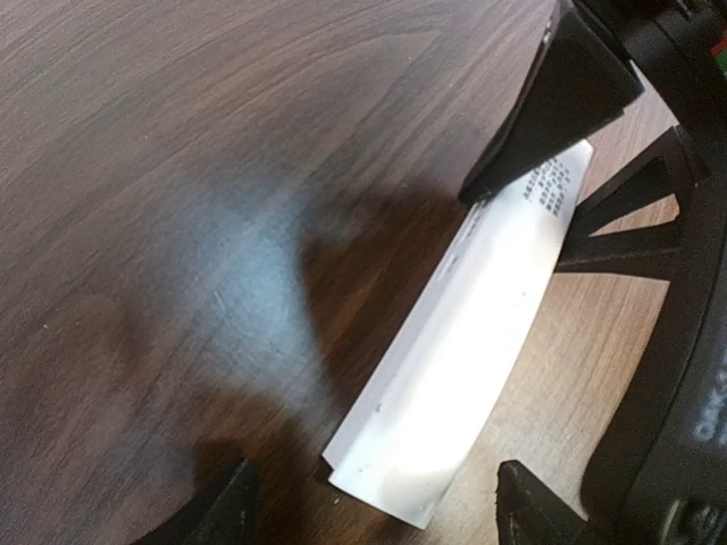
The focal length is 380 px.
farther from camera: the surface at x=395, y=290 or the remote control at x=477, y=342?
the surface at x=395, y=290
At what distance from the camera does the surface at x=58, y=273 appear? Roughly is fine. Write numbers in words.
four inches
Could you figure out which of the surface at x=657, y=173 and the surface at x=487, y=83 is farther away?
the surface at x=487, y=83
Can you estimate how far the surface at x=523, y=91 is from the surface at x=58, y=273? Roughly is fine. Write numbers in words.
six inches
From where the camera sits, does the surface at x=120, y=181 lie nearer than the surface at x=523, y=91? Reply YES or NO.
NO
